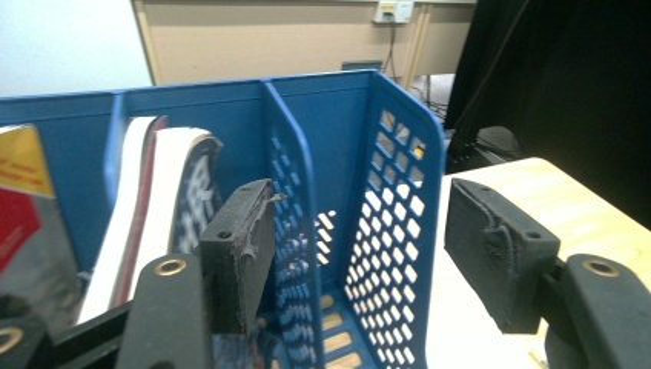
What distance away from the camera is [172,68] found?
1.328 m

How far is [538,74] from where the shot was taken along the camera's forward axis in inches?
59.39

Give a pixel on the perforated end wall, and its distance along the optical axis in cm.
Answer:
[384,223], 27.1 cm

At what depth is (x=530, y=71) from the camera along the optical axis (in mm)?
1512

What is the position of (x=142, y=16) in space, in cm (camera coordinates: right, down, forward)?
(-65.3, -59.6, 117.0)

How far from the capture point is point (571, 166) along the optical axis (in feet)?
4.727

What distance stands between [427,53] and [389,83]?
5.426 ft

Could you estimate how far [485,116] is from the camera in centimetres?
164.7

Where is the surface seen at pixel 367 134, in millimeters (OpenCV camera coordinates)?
(33, -40, 267)

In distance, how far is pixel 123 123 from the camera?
0.172 m

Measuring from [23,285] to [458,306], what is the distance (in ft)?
1.351

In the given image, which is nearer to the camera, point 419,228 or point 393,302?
point 419,228

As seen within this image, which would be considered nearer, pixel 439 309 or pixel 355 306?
pixel 355 306

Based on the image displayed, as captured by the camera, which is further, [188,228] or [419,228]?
[419,228]

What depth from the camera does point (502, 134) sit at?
1.759m

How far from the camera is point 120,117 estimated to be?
166mm

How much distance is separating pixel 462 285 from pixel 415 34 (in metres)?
1.464

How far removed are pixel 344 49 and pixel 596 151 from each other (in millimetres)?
1131
